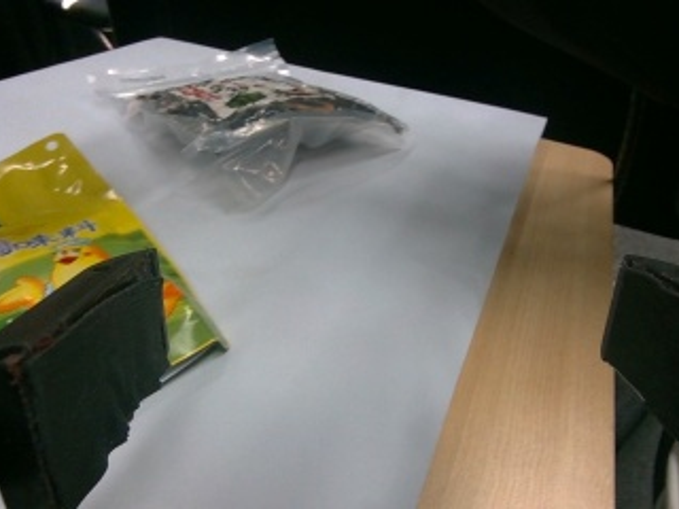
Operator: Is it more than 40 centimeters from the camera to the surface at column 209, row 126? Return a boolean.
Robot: False
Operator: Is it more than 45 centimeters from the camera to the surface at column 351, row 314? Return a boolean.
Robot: False
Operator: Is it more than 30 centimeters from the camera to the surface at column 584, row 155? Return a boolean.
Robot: True
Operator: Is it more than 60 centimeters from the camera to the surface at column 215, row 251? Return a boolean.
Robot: False
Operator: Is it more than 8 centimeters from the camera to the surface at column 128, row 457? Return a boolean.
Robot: True
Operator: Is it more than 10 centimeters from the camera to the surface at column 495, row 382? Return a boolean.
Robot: True
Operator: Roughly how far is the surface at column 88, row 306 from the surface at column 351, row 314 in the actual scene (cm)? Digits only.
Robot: 17.5
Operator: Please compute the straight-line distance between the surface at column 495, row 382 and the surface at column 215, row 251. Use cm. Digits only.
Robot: 16.8
